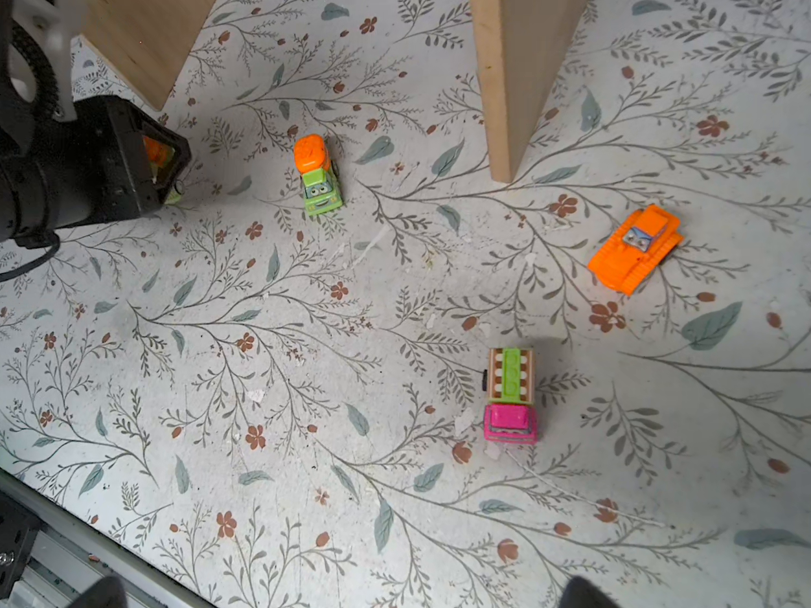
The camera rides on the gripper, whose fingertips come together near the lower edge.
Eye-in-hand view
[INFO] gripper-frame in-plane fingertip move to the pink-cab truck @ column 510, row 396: 9.5 cm right, 4.2 cm down.
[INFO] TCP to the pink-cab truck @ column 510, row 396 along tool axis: 14.3 cm.
